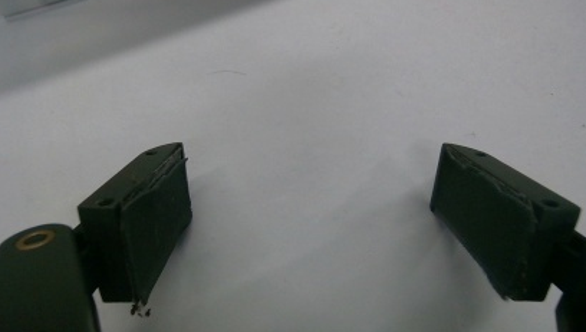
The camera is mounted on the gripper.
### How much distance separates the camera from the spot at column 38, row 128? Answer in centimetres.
Depth: 11.5 cm.

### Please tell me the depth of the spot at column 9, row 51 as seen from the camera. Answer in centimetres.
The spot at column 9, row 51 sits about 13.1 cm away.

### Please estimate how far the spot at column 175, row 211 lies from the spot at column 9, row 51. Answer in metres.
I'd say 0.119 m.

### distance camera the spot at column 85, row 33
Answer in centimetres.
Somewhere near 13.6 cm.

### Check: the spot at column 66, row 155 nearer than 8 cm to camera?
No

